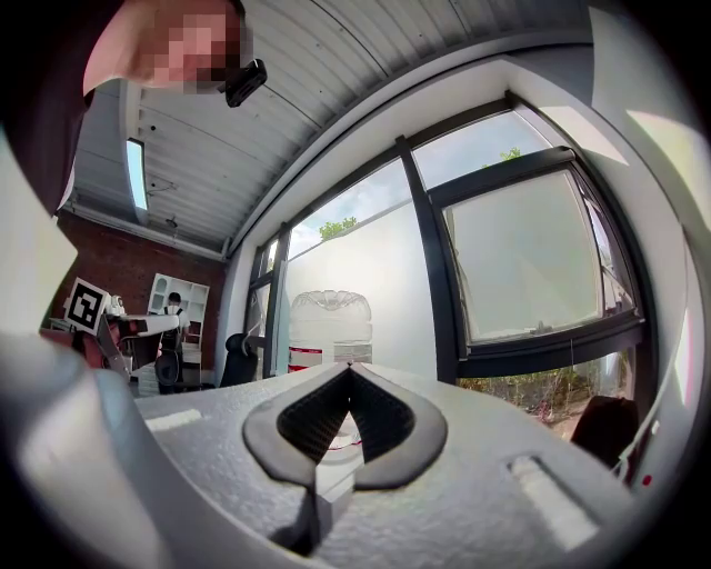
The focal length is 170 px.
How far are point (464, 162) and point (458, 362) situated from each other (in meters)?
1.077

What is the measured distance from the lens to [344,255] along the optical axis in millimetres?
1254

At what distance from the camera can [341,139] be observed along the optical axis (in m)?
1.102

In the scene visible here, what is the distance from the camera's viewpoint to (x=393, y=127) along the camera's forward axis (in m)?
0.962

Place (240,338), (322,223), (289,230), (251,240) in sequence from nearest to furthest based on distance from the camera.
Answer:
(240,338)
(322,223)
(289,230)
(251,240)

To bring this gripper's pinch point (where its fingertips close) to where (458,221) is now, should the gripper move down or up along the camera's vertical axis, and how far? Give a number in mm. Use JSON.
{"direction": "up", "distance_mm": 353}

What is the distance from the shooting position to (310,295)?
1.376ft

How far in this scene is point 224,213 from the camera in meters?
2.236

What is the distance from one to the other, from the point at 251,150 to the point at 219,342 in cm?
298.8

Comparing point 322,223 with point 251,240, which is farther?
point 251,240

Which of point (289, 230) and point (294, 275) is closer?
point (294, 275)

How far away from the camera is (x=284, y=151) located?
55.87 inches

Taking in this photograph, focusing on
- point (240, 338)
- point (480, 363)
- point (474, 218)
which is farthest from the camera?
point (240, 338)

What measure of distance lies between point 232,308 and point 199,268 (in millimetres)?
1429

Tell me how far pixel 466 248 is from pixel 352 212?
0.918 meters

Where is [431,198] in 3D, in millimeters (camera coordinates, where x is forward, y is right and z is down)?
(801, 422, -448)

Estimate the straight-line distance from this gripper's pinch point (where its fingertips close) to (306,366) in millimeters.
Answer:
299

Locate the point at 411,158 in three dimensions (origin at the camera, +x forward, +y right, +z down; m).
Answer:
(0.940, 0.390, -0.824)

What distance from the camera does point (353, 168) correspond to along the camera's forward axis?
4.422 feet

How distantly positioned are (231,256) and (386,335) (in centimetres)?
365.0

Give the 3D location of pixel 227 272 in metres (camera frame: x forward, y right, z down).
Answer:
(3.061, -2.672, -0.183)

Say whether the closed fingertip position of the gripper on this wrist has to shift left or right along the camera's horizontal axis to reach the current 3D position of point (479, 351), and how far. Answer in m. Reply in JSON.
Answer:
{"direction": "right", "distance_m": 0.487}

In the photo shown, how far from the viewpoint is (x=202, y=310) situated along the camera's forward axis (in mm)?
2492

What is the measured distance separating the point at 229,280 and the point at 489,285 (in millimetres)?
3532

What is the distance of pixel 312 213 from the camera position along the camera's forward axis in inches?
71.02

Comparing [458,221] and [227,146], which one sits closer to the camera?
[458,221]

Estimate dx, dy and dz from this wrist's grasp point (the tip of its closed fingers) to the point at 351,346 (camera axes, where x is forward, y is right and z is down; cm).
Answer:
(28.1, 0.3, 10.3)
